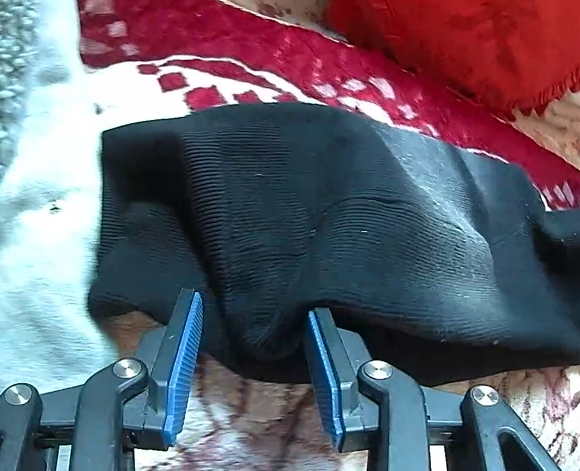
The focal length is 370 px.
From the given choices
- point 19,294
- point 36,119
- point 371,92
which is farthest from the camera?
point 371,92

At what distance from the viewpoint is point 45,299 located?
0.132 metres

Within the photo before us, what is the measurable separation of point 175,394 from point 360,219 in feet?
0.333

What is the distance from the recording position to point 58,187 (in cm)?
15.7

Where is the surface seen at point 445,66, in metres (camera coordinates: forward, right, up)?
(0.356, 0.182, 0.187)

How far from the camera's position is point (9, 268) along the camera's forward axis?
133 mm

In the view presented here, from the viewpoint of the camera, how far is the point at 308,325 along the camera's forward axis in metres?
0.109

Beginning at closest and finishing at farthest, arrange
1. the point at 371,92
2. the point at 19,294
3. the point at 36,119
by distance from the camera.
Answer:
the point at 19,294
the point at 36,119
the point at 371,92

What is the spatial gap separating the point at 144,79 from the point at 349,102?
0.154 meters

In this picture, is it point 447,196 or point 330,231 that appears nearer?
point 330,231

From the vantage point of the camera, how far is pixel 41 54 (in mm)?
165

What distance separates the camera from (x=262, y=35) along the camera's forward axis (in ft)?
0.958

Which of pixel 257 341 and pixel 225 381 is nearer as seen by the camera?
pixel 257 341

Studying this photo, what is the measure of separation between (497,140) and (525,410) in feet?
0.837

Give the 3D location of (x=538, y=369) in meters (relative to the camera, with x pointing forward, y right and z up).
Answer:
(0.219, 0.192, -0.103)

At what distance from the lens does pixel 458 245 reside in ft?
0.531

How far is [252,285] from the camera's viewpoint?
14.6 centimetres

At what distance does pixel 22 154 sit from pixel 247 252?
0.440 feet

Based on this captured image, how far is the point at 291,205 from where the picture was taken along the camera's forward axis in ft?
0.531

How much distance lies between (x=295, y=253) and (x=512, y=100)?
41.7cm

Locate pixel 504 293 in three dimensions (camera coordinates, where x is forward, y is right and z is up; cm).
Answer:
(18.5, 12.5, -3.5)

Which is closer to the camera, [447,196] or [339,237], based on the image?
[339,237]

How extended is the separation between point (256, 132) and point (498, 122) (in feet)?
1.049
